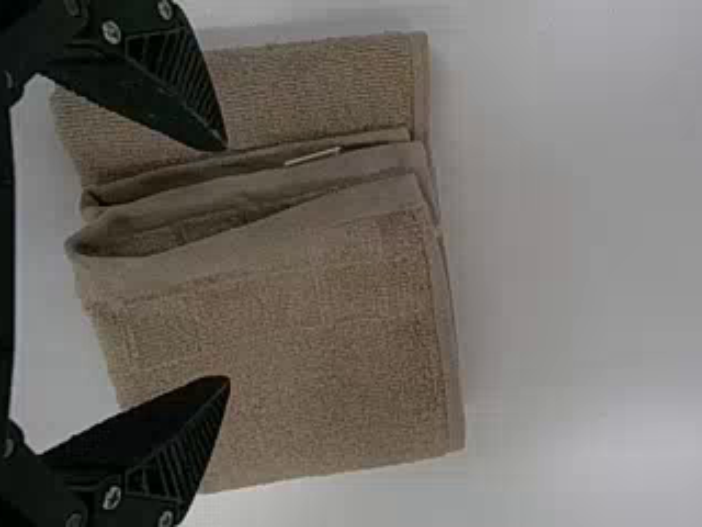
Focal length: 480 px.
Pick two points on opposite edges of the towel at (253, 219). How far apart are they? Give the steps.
Physical span ≈ 21.9 cm
Edge pixels: (237, 51), (279, 479)
Span in the image = √((279 − 237)² + (479 − 51)²) = 430 px
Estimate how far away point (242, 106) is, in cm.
22.2
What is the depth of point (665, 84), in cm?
26.1
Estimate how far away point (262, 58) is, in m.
0.22
